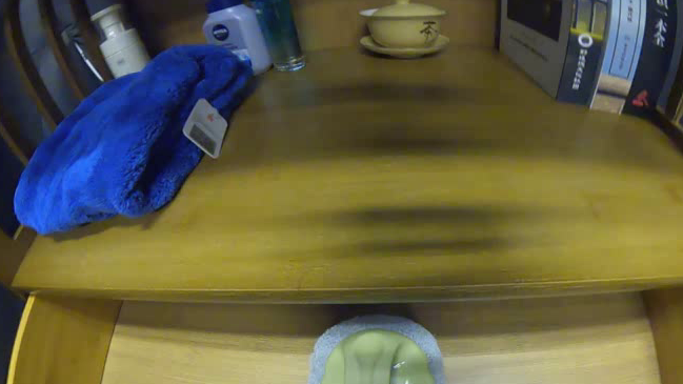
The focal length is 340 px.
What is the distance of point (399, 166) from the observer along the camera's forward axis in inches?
7.27

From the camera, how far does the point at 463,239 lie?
139mm

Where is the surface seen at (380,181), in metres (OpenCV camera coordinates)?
(0.020, -0.007, 0.177)

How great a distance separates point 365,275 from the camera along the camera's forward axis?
133 mm

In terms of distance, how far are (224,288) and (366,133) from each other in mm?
137

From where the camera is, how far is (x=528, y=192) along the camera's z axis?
157 mm

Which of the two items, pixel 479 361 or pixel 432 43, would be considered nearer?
pixel 479 361

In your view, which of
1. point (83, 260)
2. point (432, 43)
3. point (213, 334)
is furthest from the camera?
point (432, 43)

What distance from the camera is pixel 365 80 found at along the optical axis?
298 mm

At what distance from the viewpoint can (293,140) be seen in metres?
0.23

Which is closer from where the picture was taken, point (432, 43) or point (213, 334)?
point (213, 334)

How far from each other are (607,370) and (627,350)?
0.099 feet

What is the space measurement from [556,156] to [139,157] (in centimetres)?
23.6

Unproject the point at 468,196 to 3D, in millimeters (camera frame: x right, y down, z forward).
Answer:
(61, 0, 159)

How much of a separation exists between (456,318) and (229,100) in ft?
0.87

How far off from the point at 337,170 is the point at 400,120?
2.74 inches

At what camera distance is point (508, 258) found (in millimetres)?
128

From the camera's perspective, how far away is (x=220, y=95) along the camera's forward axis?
253 millimetres

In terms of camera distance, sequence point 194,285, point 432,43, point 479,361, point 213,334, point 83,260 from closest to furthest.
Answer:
point 194,285 → point 83,260 → point 479,361 → point 213,334 → point 432,43

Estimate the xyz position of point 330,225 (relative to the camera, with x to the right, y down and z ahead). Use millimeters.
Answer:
(-5, 18, 158)

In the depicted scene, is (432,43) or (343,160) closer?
(343,160)

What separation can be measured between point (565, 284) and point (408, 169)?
10.2cm

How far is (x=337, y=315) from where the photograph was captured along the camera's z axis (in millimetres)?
250
